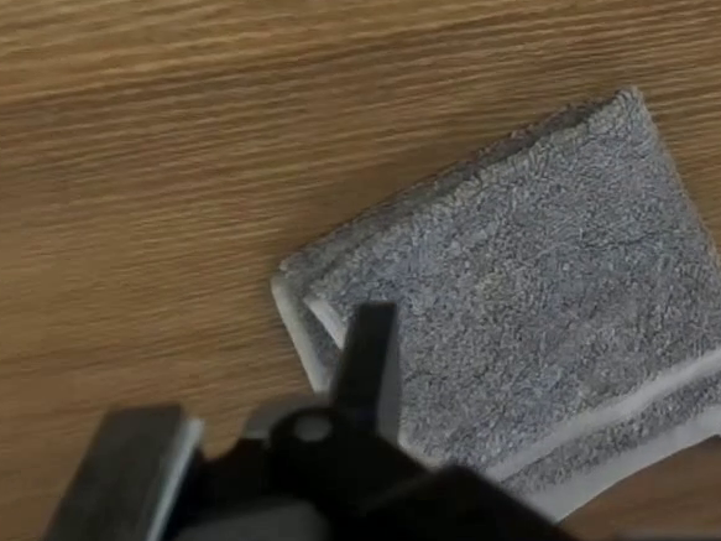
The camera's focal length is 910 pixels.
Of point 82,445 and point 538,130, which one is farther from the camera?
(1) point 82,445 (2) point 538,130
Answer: (1)
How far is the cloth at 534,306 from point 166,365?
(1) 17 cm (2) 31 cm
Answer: (1)
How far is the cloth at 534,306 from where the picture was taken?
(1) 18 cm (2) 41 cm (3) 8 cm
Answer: (2)
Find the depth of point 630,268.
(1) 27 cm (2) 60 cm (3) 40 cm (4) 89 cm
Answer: (3)
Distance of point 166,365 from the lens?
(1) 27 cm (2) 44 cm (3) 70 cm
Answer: (2)
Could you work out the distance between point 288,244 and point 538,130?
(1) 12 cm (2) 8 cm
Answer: (1)
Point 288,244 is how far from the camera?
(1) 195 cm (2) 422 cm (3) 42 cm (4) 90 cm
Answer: (3)
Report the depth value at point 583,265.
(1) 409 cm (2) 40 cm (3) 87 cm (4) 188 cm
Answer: (2)
